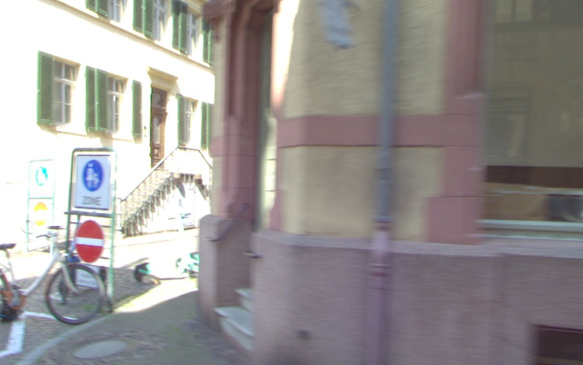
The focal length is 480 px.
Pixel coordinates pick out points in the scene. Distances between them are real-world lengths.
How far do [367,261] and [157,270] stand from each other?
6100 mm

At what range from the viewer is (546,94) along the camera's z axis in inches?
292

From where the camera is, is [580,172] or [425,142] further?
[580,172]

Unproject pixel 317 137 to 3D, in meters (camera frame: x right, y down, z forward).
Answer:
(0.18, -0.31, 3.46)

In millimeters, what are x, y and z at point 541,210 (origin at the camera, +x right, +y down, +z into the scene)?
(2032, 222, 4002)

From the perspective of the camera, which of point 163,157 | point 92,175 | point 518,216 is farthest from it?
point 163,157

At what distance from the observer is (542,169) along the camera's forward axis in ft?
24.2

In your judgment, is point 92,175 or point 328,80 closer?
point 328,80

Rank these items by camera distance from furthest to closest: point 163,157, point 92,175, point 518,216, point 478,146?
point 163,157
point 92,175
point 518,216
point 478,146

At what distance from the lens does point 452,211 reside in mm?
3256

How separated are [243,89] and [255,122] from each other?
34cm

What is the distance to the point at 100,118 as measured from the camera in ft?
48.1

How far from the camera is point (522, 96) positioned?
750 cm

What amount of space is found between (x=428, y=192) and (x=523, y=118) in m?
5.01

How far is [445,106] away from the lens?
3283 mm

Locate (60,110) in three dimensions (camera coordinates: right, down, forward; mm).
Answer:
(-6880, -2036, 14132)

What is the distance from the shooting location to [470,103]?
3252 mm

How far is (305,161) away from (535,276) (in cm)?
164

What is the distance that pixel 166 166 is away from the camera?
1817 centimetres

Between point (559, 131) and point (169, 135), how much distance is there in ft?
45.5

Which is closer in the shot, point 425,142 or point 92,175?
point 425,142

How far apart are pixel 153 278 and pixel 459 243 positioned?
626 cm

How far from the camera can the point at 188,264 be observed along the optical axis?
8775 mm
